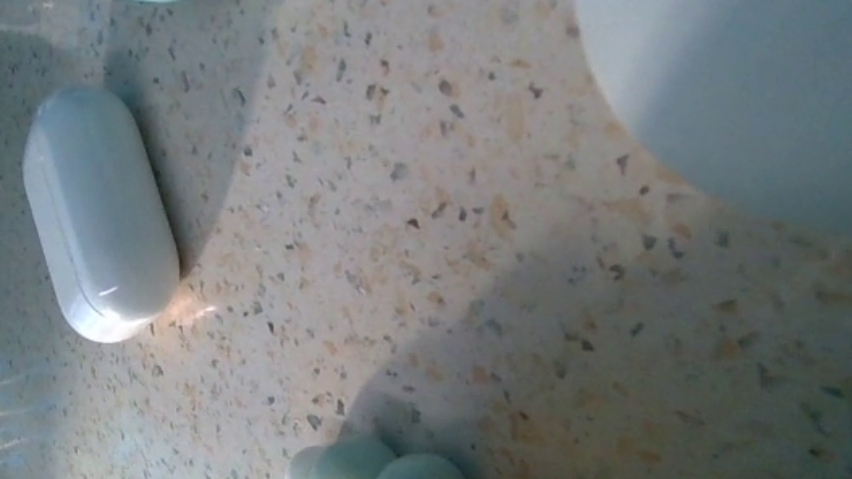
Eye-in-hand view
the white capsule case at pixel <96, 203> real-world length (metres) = 0.06
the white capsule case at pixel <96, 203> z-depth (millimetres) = 140
